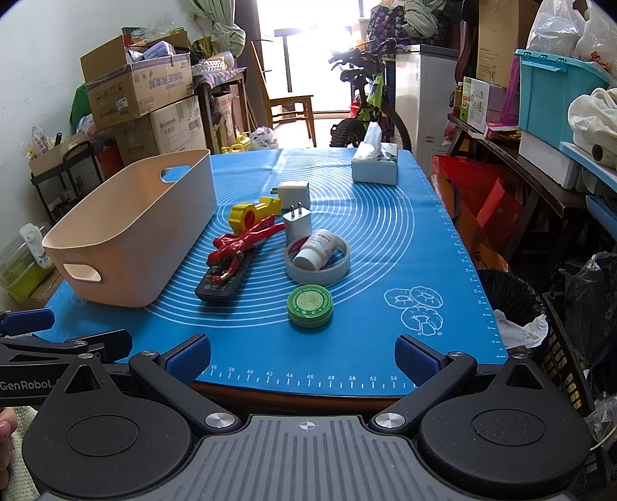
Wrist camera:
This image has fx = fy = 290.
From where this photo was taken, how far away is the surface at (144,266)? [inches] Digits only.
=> 12.3
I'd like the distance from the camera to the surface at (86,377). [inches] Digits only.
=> 2.7
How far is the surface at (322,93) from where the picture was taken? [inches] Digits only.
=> 113.7
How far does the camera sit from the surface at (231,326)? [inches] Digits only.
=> 12.4
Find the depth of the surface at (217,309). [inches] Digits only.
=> 13.3
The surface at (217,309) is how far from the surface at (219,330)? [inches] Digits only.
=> 1.4
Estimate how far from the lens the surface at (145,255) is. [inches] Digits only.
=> 12.2
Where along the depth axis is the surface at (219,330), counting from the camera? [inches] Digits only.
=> 12.3
